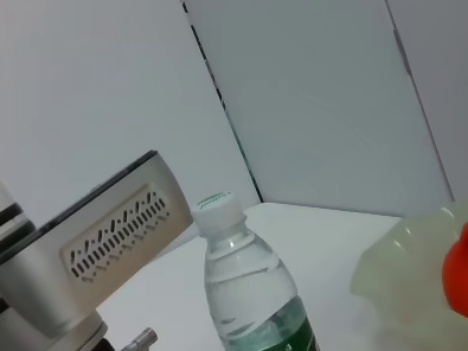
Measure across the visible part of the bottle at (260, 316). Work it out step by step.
Physical size ≈ 5.9 cm
Opposite edges: (217, 334), (301, 301)
Apparent size = sqrt((301 - 217)^2 + (334 - 301)^2) = 90 px
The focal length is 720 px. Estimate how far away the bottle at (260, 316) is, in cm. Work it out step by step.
Distance = focal length * physical size / apparent size = 720 * 5.9 / 90 = 47.2 cm
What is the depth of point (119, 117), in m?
0.979
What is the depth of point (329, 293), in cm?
69.8
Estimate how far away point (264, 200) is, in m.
1.081
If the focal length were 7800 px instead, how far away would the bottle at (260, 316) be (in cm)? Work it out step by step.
Distance = focal length * physical size / apparent size = 7800 * 5.9 / 90 = 511.3 cm
